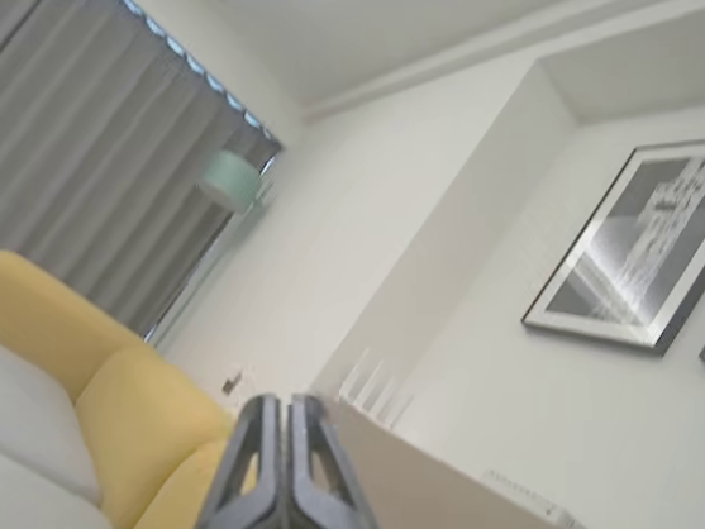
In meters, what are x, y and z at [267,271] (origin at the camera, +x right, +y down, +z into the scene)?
(-0.360, 0.029, 2.559)

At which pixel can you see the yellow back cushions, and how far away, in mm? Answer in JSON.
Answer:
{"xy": [151, 423], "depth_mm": 1572}

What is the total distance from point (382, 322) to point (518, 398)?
0.454m

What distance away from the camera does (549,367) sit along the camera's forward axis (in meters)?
1.610

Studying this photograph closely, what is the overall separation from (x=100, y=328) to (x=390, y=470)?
1.367m

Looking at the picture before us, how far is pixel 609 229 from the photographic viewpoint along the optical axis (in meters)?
1.782

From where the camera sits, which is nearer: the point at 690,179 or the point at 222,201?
the point at 690,179

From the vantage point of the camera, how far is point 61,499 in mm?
1141

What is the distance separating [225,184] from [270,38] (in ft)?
3.012

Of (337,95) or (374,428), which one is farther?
(337,95)

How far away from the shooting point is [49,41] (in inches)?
114.15

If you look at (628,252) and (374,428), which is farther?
(628,252)

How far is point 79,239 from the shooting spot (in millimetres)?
2980

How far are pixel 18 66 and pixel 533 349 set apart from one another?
8.656 ft

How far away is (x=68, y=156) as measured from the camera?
116.31 inches

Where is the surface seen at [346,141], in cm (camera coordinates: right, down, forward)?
(-4.1, -57.3, 295.2)

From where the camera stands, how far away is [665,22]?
5.955 feet

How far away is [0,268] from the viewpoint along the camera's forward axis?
6.913 feet
